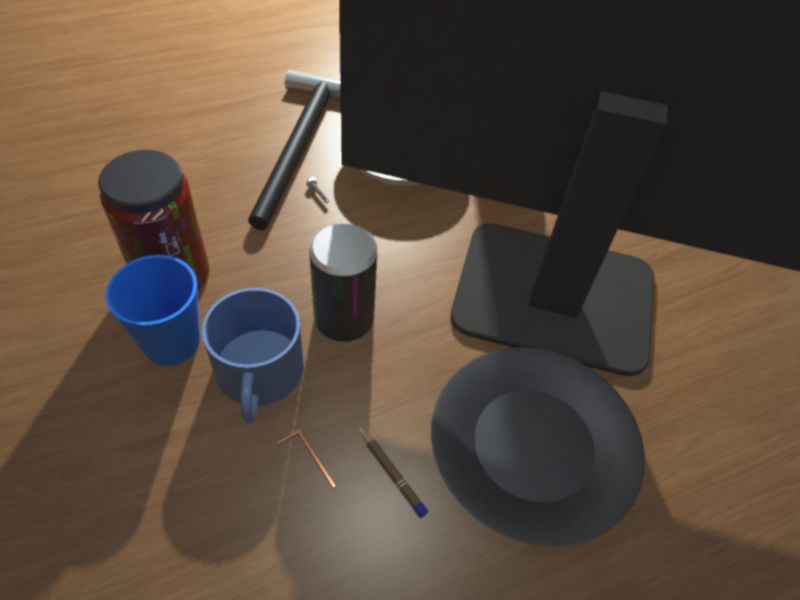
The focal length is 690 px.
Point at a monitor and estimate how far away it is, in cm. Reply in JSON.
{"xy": [582, 146], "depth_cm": 61.0}
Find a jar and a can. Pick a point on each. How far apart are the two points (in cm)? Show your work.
Jar: pixel (152, 210), depth ≈ 64.7 cm
Can: pixel (343, 281), depth ≈ 65.3 cm
Difference in the image plane ≈ 19.1 cm
Depth difference = 65.3 − 64.7 = 0.6 cm
Distance = √(difference in the image plane² + depth difference²) = √(19.1² + 0.6²) = 19.1 cm
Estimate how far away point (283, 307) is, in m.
0.691
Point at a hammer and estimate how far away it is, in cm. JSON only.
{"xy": [294, 142], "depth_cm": 88.9}
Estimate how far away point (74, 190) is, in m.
0.851
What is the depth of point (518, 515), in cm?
62.7
